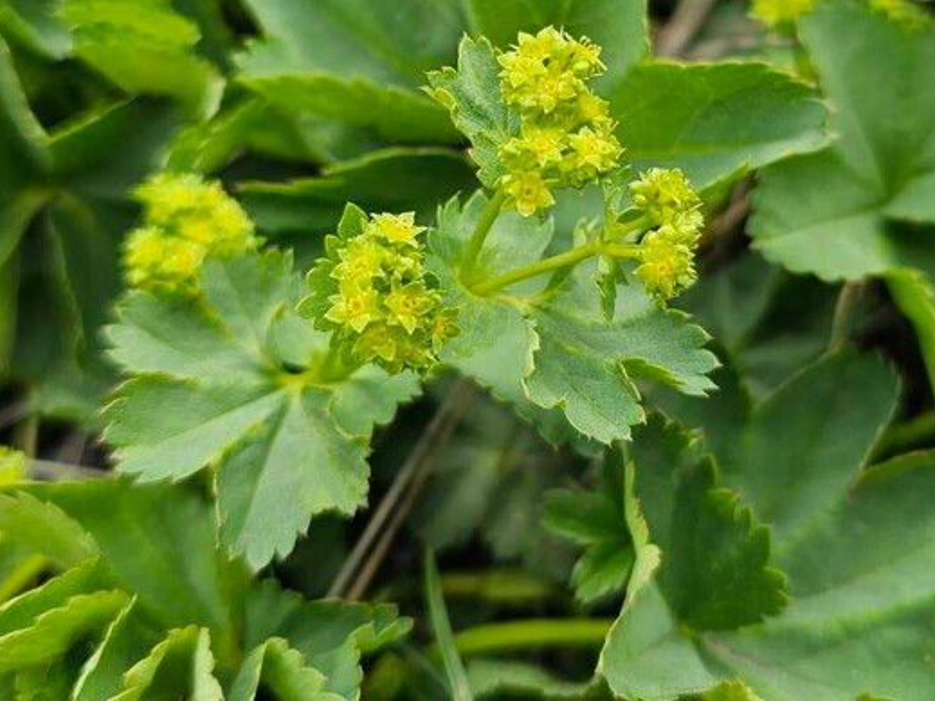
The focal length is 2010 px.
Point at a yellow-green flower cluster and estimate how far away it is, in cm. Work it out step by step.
Pixel: (553, 119)
Edge pixels: (546, 208), (553, 27)
Span in pixels = sqrt((553 - 546)**2 + (208 - 27)**2) = 181 px
True span ~ 1.3 cm
Distance from the camera = focal length * true span / span in pixels = 2010 * 1.3 / 181 = 14.4 cm
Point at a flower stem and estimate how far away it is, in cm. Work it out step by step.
Pixel: (553, 265)
Edge pixels: (472, 289), (636, 247)
Span in pixels = sqrt((636 - 472)**2 + (289 - 247)**2) = 169 px
True span ~ 1.2 cm
Distance from the camera = focal length * true span / span in pixels = 2010 * 1.2 / 169 = 14.3 cm
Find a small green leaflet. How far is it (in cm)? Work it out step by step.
Pixel: (244, 404)
Edge pixels: (143, 296), (344, 512)
Span in pixels = sqrt((344 - 143)**2 + (512 - 296)**2) = 295 px
True span ~ 2.3 cm
Distance from the camera = focal length * true span / span in pixels = 2010 * 2.3 / 295 = 15.7 cm
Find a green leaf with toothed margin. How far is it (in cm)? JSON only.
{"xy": [824, 557], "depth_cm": 17.1}
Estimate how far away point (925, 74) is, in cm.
18.4
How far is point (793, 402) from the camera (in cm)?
17.4
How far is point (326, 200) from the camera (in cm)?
17.6
